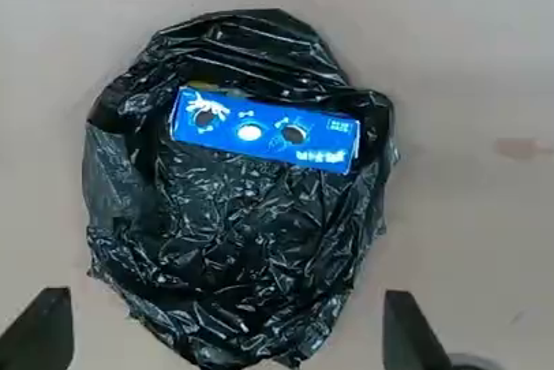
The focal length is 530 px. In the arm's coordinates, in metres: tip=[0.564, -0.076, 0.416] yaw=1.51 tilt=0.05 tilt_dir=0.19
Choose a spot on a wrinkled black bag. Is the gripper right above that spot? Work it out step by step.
Wrinkled black bag: at (231, 251)
Spot straight below the gripper: (252, 116)
Error right in the picture ≈ -0.025 m
Error up in the picture ≈ -0.162 m
Picture right, in the arm's axes = (cos(yaw), sin(yaw)) = (cos(1.51), sin(1.51)) = (0.061, 0.998)
Picture up, in the arm's axes = (-sin(yaw), cos(yaw)) = (-0.998, 0.061)
Move = error right × picture right + error up × picture up = -0.025 × (0.061, 0.998) + (-0.162) × (-0.998, 0.061) = (0.160, -0.035) m
Target = tip + move = (0.564, -0.076) + (0.160, -0.035) = (0.724, -0.111) m
Length of the move = √(0.160² + (-0.035)²) = 0.164 m
Lined up (within 0.02 m)? 0.164 ≥ 0.02, so no
